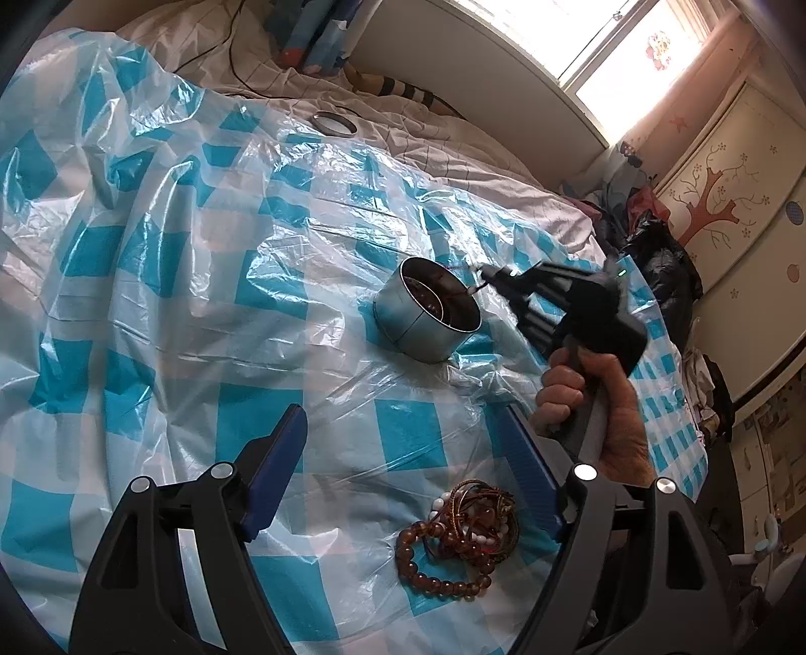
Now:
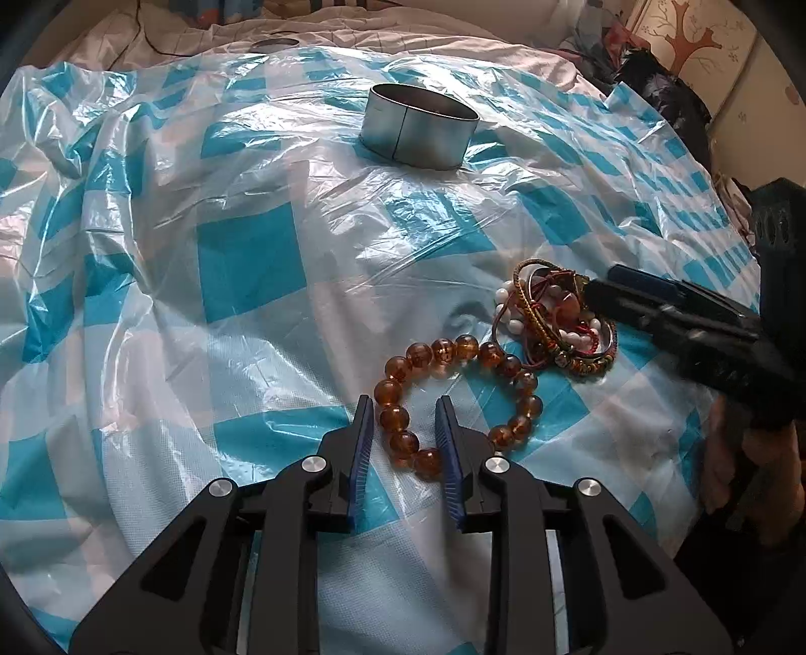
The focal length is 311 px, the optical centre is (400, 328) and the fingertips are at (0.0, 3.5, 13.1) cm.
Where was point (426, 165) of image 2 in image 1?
[420, 358]
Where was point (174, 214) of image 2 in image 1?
[200, 354]
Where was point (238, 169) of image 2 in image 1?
[265, 333]
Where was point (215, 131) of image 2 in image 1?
[252, 266]
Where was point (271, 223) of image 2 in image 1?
[284, 403]
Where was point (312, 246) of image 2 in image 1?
[312, 442]
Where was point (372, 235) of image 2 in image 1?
[360, 436]
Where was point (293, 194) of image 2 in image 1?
[307, 382]
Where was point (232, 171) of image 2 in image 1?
[260, 333]
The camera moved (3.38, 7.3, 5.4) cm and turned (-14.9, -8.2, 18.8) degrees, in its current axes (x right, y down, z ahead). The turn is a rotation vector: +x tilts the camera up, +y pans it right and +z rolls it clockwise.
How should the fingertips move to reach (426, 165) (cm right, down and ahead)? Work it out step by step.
Same point in image 1: (420, 358)
Lens distortion: too large to triangulate
Depth ~ 22.8 cm
Right of the camera ~ 2.2 cm
Down from the camera ~ -13.2 cm
From the fingertips = (right, down, depth) - fingertips = (2.2, -13.2, 22.8) - (0.0, 3.5, 13.1) = (2.2, -16.7, 9.7) cm
Between the fingers? no
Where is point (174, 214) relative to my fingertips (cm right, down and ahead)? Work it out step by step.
Same point in image 1: (200, 354)
Lens distortion: too large to triangulate
Depth ~ 13.8 cm
Right of the camera ~ -13.3 cm
Down from the camera ~ -6.7 cm
From the fingertips = (right, down, depth) - fingertips = (-13.3, -6.7, 13.8) - (0.0, 3.5, 13.1) = (-13.3, -10.2, 0.7) cm
Between the fingers? no
